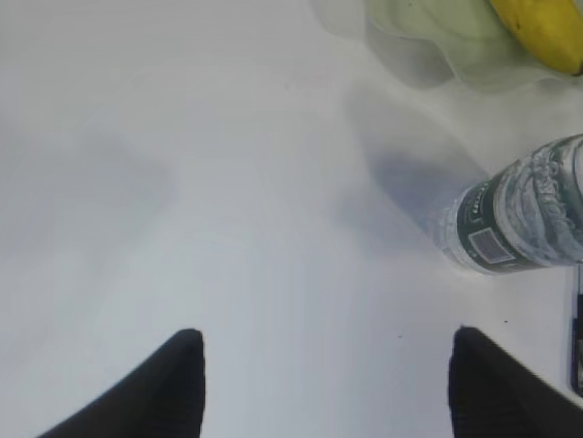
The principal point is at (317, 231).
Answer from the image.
how far away is the banana from the gripper's fingertips in x, y and z? use centimetres and camera axes x right, y down, z forward, measuring from the fingertips.
(14.5, -15.8, 20.1)
Using the camera's axis convention (x right, y down, z forward), give the vector in centimetres that goes from the gripper's fingertips to the bottle.
(10.4, -4.3, 9.6)
